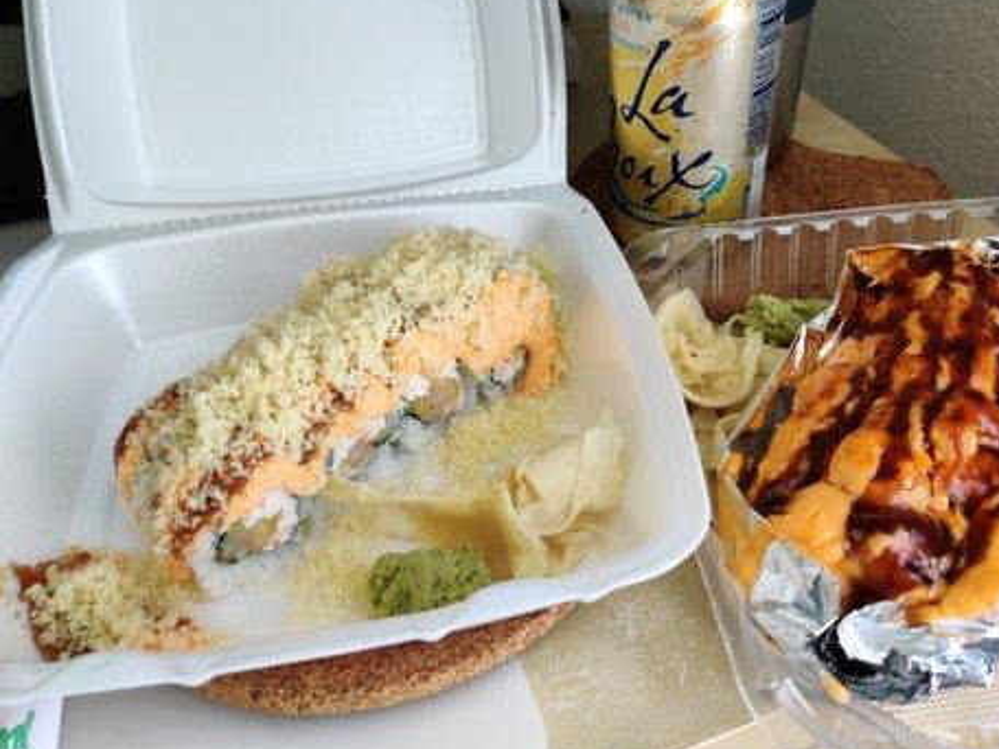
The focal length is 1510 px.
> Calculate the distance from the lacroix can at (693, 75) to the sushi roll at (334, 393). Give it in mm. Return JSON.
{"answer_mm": 178}
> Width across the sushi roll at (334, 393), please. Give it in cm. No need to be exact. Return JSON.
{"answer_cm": 6}
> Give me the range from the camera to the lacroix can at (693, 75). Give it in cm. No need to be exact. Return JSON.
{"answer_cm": 56}
